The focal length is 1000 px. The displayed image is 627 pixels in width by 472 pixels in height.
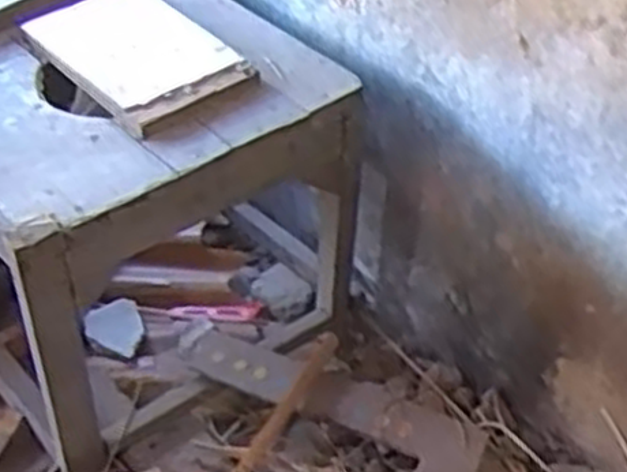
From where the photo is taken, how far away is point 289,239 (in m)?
1.394

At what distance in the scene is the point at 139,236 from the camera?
0.987 m

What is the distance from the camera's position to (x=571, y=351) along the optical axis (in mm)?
1119

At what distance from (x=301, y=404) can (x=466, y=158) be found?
357 millimetres

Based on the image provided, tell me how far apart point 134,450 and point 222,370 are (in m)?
0.144

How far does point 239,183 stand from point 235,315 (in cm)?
41.8

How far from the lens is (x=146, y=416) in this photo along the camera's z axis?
1.235 m

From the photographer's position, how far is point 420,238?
1.234m

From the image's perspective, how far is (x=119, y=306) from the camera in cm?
141.9

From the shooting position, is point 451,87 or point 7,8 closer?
point 451,87

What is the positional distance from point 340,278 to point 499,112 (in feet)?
1.158

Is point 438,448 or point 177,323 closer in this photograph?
point 438,448

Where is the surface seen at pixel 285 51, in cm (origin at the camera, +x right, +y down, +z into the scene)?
(-3.2, -21.3, 115.2)

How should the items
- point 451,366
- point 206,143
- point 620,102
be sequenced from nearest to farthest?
point 620,102 → point 206,143 → point 451,366

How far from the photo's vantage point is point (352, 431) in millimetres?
1234

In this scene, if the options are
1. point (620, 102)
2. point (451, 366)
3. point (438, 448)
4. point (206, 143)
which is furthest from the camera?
point (451, 366)

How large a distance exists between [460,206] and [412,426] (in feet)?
0.872

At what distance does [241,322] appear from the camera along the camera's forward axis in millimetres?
1406

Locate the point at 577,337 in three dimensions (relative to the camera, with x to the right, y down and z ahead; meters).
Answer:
(0.288, 0.111, 1.107)

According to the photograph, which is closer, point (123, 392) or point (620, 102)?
point (620, 102)

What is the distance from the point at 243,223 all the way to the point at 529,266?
1.464 ft

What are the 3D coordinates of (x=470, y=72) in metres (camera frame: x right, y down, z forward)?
(0.161, -0.167, 1.029)

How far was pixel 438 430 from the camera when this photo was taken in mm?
1191
